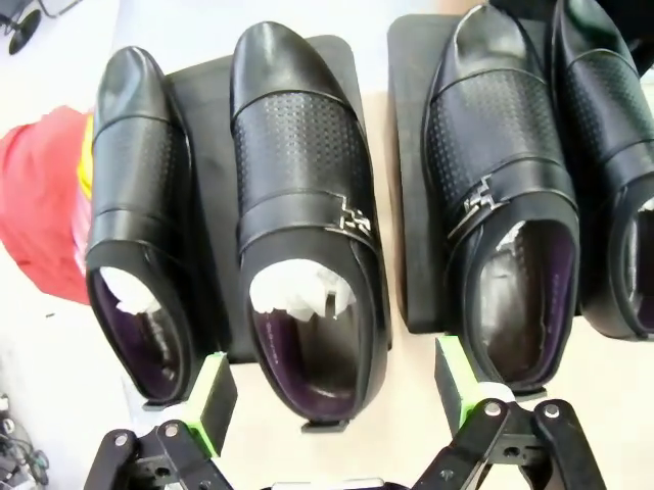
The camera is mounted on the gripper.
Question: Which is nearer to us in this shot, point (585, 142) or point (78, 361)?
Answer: point (585, 142)

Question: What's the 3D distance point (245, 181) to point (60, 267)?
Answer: 0.730 m

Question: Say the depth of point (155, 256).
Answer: 0.213 m

